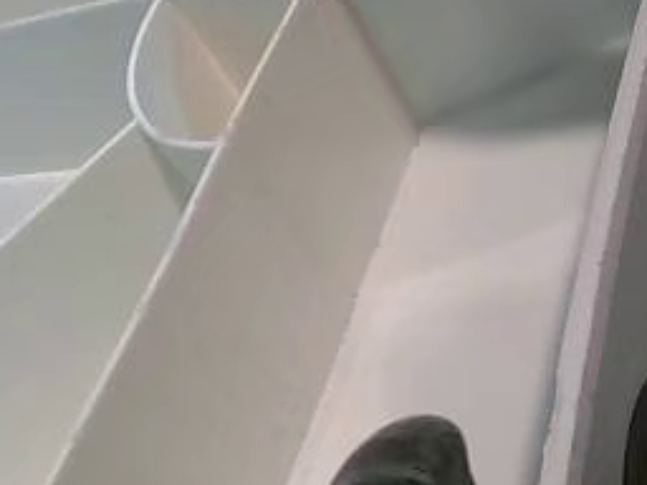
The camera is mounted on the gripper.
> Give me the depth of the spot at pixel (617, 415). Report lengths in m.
0.09 meters
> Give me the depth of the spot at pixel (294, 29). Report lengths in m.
0.16 meters
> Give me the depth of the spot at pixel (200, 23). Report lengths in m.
0.18 meters
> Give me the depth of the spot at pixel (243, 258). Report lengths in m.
0.14 meters
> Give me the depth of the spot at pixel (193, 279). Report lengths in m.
0.13 meters
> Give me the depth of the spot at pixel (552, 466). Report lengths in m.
0.08 meters
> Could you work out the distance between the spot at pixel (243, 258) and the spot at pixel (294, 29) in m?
0.04 meters
